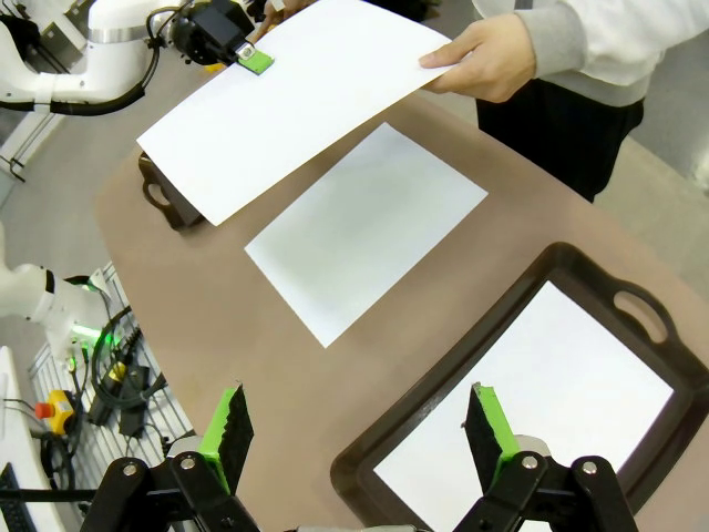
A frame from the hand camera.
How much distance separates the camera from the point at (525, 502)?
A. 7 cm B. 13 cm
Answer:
A. 7 cm
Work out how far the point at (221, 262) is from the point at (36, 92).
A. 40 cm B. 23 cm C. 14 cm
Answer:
A. 40 cm
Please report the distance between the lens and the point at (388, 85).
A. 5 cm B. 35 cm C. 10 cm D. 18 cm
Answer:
B. 35 cm
